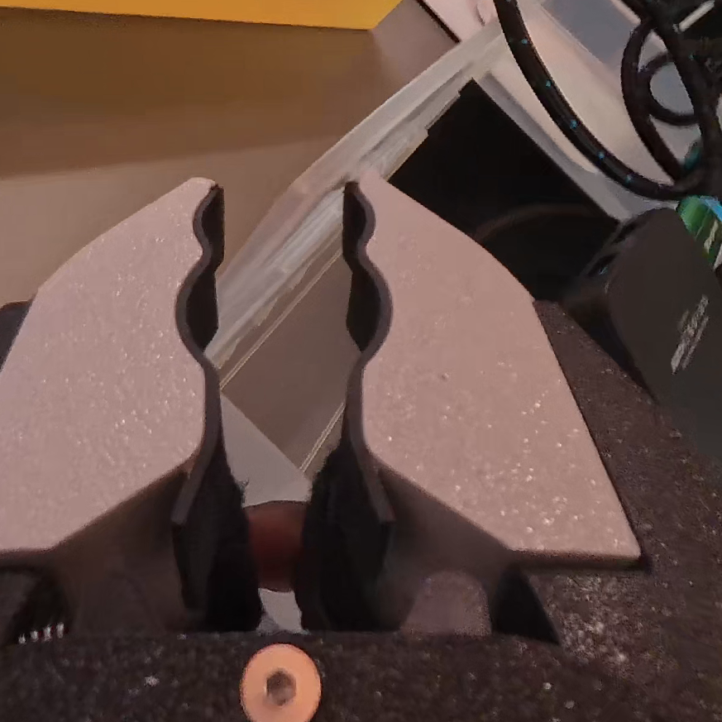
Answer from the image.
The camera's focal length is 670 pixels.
Question: Estimate the distance between the camera and pixel (107,49). Answer in inches.
Answer: 9.1

Question: Find the real distance, not the image one, between pixel (720,387) and pixel (695,205). Answer in inches.
Answer: 2.2

Question: I want to know how far pixel (589,77) is from the camera. Answer in inches.
Answer: 13.3

Question: Which is at a greater distance from the camera, pixel (710,645) or pixel (462,172)?
Answer: pixel (462,172)

Question: Say the depth of pixel (720,387). Answer in inches.
Answer: 7.6

Question: Could you estimate how far pixel (695,205) is from the camera? Answer in inches.
Answer: 8.2

Question: Tell me the distance from the viewpoint to pixel (692,275). Answer in inches.
Answer: 7.5

